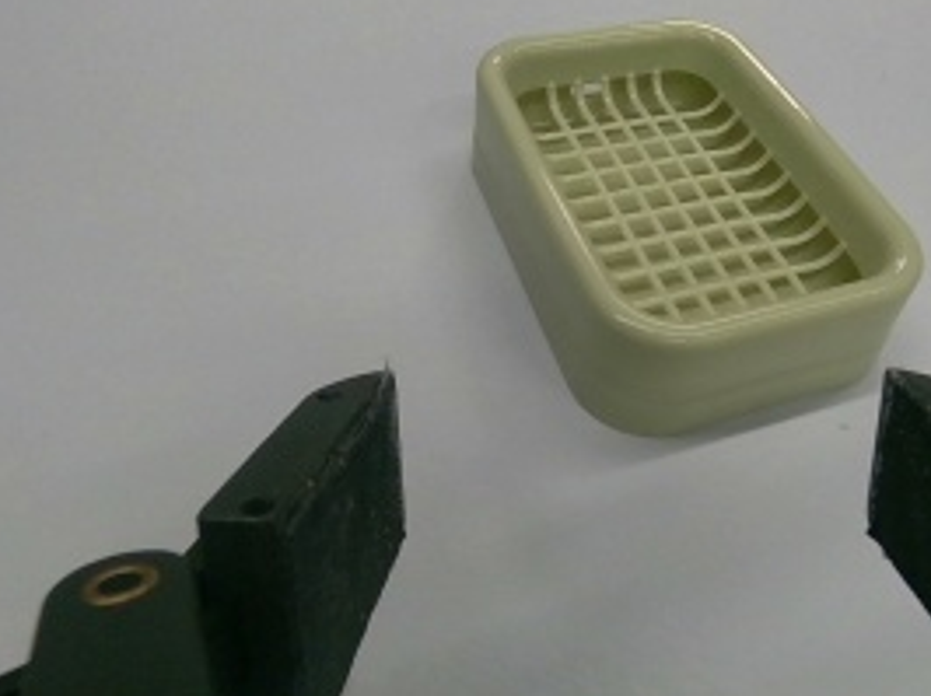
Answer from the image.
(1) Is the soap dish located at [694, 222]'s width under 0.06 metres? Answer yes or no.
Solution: No.
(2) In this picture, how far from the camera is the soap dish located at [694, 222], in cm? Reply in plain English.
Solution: The range from the camera to the soap dish located at [694, 222] is 20.7 centimetres.
